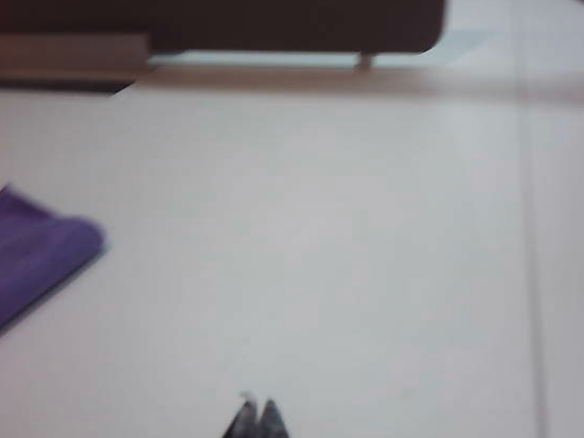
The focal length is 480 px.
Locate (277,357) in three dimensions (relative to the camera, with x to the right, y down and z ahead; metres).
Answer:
(-0.008, 0.077, 0.270)

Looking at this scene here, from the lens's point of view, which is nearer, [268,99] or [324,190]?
[324,190]

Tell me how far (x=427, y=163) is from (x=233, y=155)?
0.620 feet

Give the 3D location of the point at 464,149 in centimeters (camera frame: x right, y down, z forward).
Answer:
(16.2, -6.6, 44.9)

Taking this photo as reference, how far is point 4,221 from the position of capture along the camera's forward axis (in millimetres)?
394

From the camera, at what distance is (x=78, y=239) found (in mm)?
350

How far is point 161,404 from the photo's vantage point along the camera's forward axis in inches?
9.97

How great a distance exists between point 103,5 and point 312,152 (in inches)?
18.41

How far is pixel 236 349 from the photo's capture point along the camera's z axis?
278 millimetres

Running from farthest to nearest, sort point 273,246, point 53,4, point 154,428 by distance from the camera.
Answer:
point 53,4
point 273,246
point 154,428

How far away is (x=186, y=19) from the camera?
70.3 centimetres

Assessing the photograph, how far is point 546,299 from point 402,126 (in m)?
0.264

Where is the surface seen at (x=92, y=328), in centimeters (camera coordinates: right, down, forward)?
(-12.3, 6.7, 30.3)

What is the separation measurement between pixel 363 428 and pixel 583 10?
891mm

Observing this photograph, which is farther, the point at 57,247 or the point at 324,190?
the point at 324,190

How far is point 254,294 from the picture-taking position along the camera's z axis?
1.029 ft

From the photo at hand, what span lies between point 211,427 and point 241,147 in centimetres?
31.2

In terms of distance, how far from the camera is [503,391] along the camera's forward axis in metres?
0.237

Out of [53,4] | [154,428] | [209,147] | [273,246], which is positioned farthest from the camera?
[53,4]

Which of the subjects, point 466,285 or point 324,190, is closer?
point 466,285

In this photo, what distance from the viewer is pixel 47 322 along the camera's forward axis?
312mm

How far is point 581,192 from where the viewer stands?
0.370m
